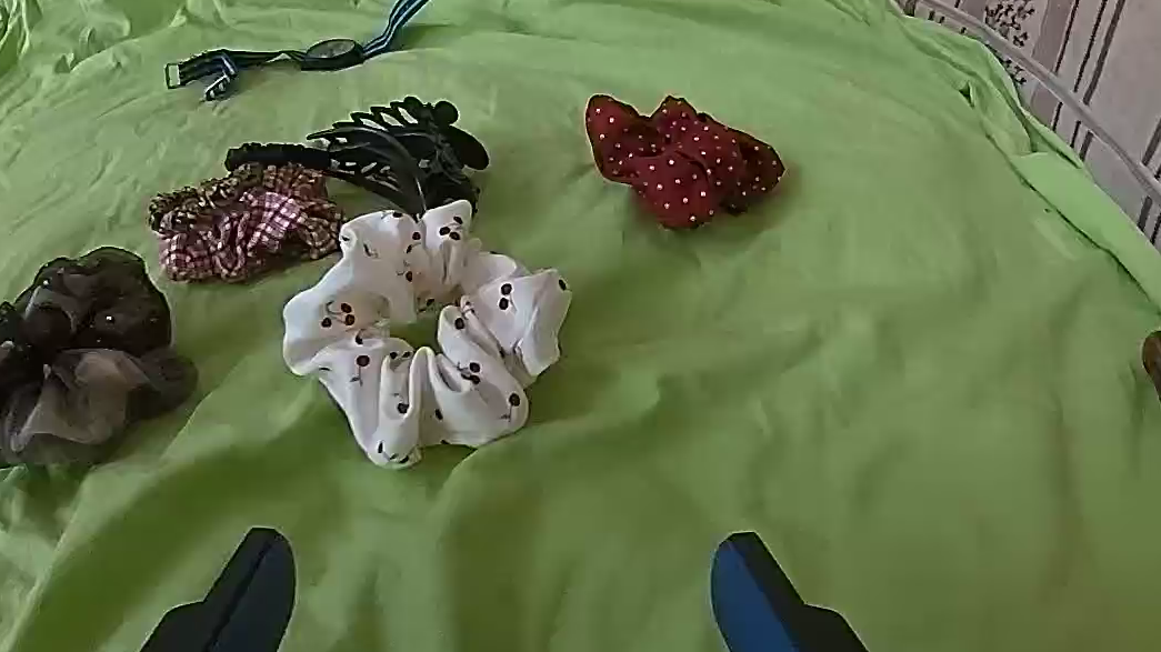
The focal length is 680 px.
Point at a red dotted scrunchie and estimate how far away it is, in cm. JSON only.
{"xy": [682, 161], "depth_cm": 25.6}
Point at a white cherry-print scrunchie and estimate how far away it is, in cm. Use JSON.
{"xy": [429, 331], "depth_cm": 21.7}
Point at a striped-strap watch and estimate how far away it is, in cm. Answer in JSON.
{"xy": [331, 54], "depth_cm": 45.4}
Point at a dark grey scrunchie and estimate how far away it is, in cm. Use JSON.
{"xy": [60, 359], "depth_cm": 20.5}
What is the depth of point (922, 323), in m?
0.221
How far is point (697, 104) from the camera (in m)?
0.351
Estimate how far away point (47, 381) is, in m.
0.198
